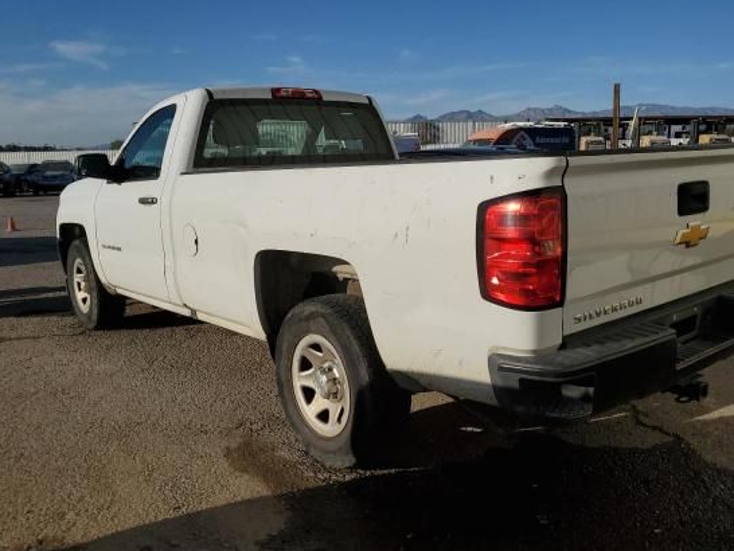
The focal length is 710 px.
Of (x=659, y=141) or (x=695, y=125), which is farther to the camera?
(x=695, y=125)

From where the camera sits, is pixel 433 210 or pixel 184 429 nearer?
pixel 433 210

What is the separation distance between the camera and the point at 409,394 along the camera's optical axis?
349cm

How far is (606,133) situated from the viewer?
4833 cm

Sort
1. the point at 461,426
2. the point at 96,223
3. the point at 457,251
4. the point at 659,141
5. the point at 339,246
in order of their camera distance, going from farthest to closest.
the point at 659,141 > the point at 96,223 > the point at 461,426 > the point at 339,246 > the point at 457,251

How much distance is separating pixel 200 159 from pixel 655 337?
317cm

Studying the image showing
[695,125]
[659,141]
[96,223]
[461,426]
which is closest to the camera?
[461,426]

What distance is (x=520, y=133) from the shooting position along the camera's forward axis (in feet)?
68.7

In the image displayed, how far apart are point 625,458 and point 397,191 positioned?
6.32ft

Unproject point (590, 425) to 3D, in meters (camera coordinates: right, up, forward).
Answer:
(1.32, -0.88, 4.12)

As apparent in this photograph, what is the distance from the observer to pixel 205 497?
3378mm

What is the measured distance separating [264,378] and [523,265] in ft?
9.81

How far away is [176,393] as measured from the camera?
4866mm

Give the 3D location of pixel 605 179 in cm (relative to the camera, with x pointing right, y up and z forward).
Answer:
(95, 38, 279)

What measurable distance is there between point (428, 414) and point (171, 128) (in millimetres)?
2602

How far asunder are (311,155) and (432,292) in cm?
260

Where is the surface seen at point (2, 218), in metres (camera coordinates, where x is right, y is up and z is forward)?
(-10.48, 1.64, 20.70)

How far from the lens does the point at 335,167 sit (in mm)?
3363

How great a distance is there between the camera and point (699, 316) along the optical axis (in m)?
3.41

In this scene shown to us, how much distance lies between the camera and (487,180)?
264cm

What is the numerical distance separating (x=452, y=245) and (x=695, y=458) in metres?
1.94

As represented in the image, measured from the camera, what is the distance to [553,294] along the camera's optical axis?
2658 millimetres

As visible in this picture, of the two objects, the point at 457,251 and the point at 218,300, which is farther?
the point at 218,300
